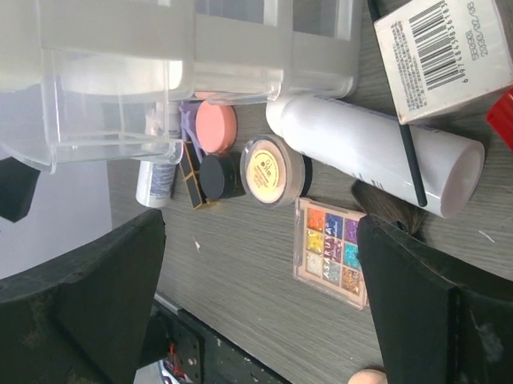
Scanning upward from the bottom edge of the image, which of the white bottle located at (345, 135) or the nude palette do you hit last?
the white bottle

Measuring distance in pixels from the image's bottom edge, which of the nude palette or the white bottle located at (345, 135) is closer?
the nude palette

